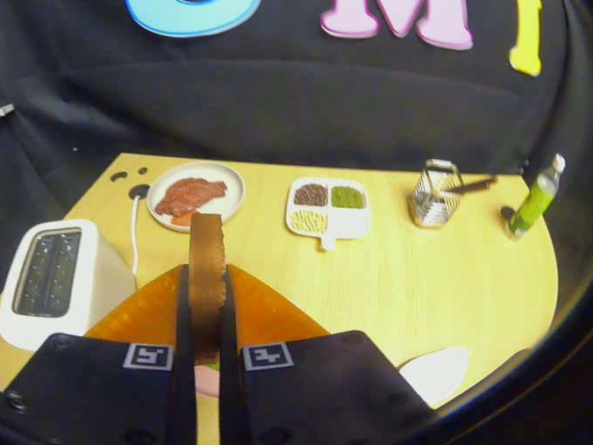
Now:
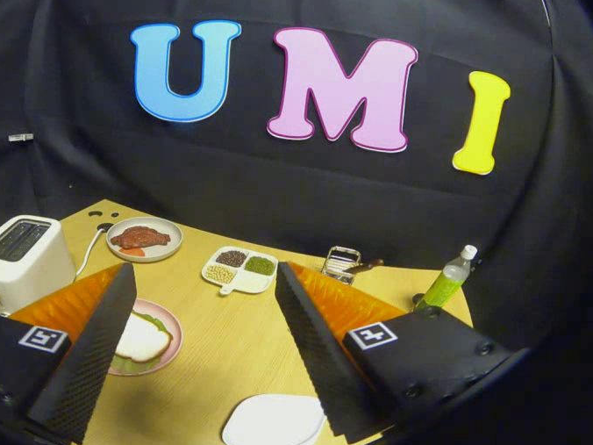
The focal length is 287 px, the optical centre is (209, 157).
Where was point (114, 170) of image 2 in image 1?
[124, 115]
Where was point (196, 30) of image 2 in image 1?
out of view
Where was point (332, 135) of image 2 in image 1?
[398, 30]
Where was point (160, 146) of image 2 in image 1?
[179, 74]
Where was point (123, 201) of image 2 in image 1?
[146, 150]
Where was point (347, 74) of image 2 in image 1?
out of view
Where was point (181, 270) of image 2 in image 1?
[259, 227]
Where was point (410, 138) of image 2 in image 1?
[474, 35]
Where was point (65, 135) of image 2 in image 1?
[51, 92]
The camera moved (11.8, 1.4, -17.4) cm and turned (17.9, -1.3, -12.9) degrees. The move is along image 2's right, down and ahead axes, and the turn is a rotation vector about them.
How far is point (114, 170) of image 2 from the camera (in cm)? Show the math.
Match in image 1: (124, 115)
Lens distortion: too large to triangulate
Depth: about 93.5 cm
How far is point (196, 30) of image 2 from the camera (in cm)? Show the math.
Match in image 1: out of view, so can't triangulate
Depth: about 68.1 cm
